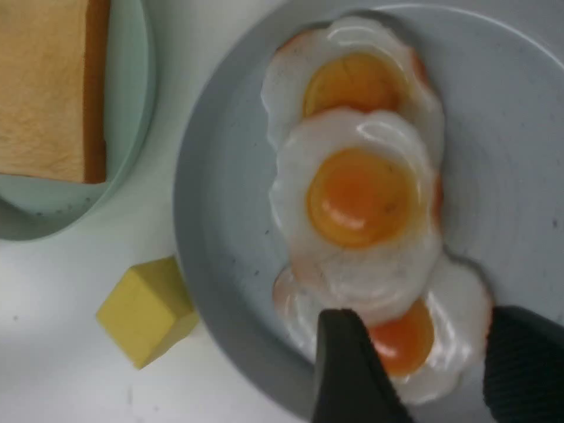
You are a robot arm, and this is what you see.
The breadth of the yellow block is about 4.3cm.
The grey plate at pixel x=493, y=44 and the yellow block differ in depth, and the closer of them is the grey plate.
